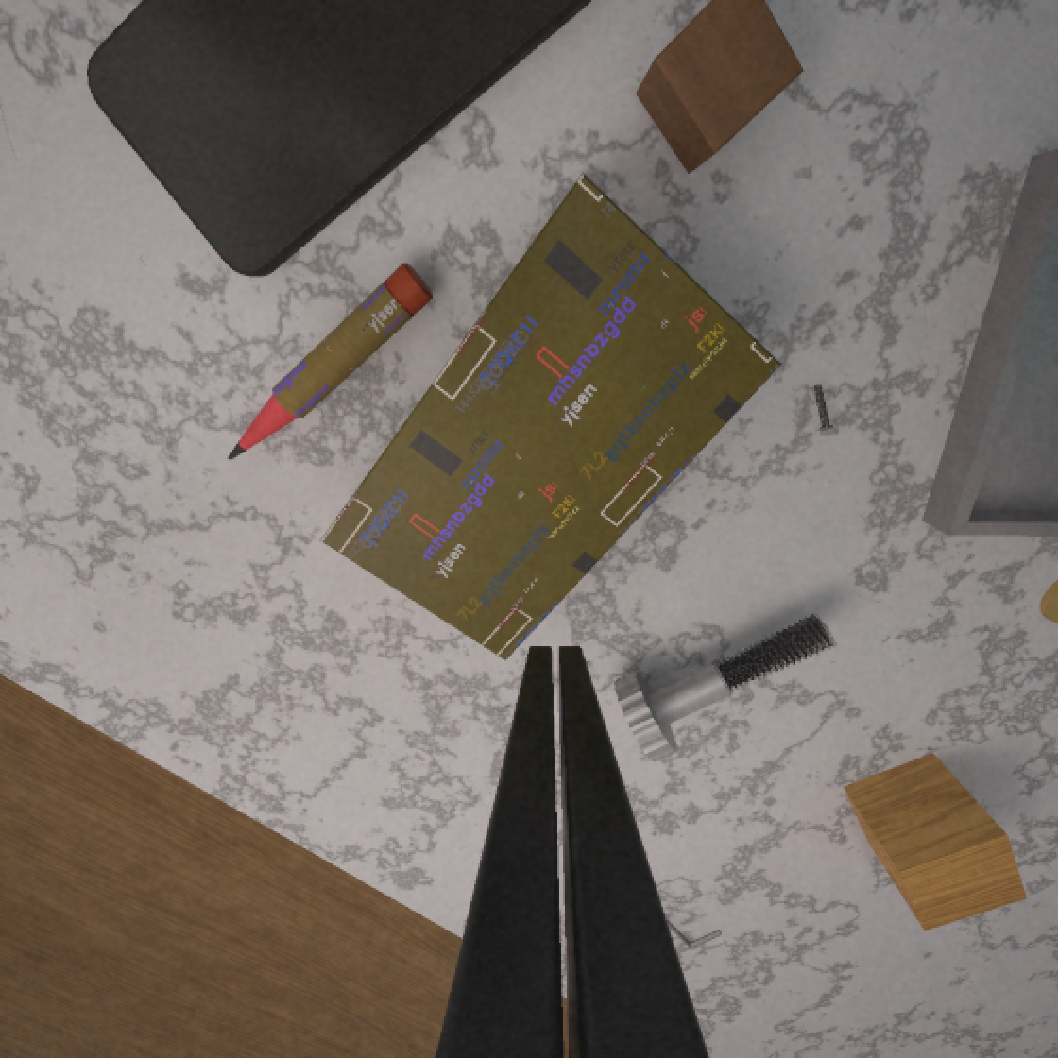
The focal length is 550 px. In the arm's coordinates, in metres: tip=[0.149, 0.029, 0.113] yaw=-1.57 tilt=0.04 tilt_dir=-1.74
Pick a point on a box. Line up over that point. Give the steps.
Box: at (550, 426)
Where the gripper would land: (538, 472)
Error right in the image ≈ 0.004 m
Error up in the image ≈ 0.015 m
Image right, in the arm's axes = (cos(yaw), sin(yaw)) = (cos(-1.57), sin(-1.57)) = (0.001, -1.000)
Image up, in the arm's axes = (-sin(yaw), cos(yaw)) = (1.000, 0.001)
Move = error right × image right + error up × image up = 0.004 × (0.001, -1.000) + 0.015 × (1.000, 0.001) = (0.015, -0.004) m
Goal = tip + move = (0.149, 0.029) + (0.015, -0.004) = (0.164, 0.025) m
Length of the move = √(0.015² + (-0.004)²) = 0.016 m
Lined up before the move (within 0.02 m)? 0.016 < 0.02, so yes
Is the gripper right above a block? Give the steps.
Block: at (716, 78)
Where the gripper would land: (538, 472)
Error right in the image ≈ 0.049 m
Error up in the image ≈ 0.108 m
Image right, in the arm's axes = (cos(yaw), sin(yaw)) = (cos(-1.57), sin(-1.57)) = (0.001, -1.000)
Image up, in the arm's axes = (-sin(yaw), cos(yaw)) = (1.000, 0.001)
Move = error right × image right + error up × image up = 0.049 × (0.001, -1.000) + 0.108 × (1.000, 0.001) = (0.108, -0.049) m
Goal = tip + move = (0.149, 0.029) + (0.108, -0.049) = (0.257, -0.020) m
Length of the move = √(0.108² + (-0.049)²) = 0.119 m
Lined up (within 0.02 m)? 0.119 ≥ 0.02, so no
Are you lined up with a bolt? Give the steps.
Bolt: at (822, 412)
Where the gripper would land: (538, 472)
Error right in the image ≈ 0.111 m
Error up in the image ≈ 0.011 m
Image right, in the arm's axes = (cos(yaw), sin(yaw)) = (cos(-1.57), sin(-1.57)) = (0.001, -1.000)
Image up, in the arm's axes = (-sin(yaw), cos(yaw)) = (1.000, 0.001)
Move = error right × image right + error up × image up = 0.111 × (0.001, -1.000) + 0.011 × (1.000, 0.001) = (0.011, -0.111) m
Goal = tip + move = (0.149, 0.029) + (0.011, -0.111) = (0.160, -0.082) m
Length of the move = √(0.011² + (-0.111)²) = 0.112 m
Lined up (within 0.02 m)? 0.112 ≥ 0.02, so no
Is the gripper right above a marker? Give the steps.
Marker: at (339, 354)
Where the gripper would land: (538, 472)
Error right in the image ≈ -0.069 m
Error up in the image ≈ 0.035 m
Image right, in the arm's axes = (cos(yaw), sin(yaw)) = (cos(-1.57), sin(-1.57)) = (0.001, -1.000)
Image up, in the arm's axes = (-sin(yaw), cos(yaw)) = (1.000, 0.001)
Move = error right × image right + error up × image up = -0.069 × (0.001, -1.000) + 0.035 × (1.000, 0.001) = (0.035, 0.069) m
Goal = tip + move = (0.149, 0.029) + (0.035, 0.069) = (0.184, 0.098) m
Length of the move = √(0.035² + 0.069²) = 0.077 m
Lined up (within 0.02 m)? 0.077 ≥ 0.02, so no
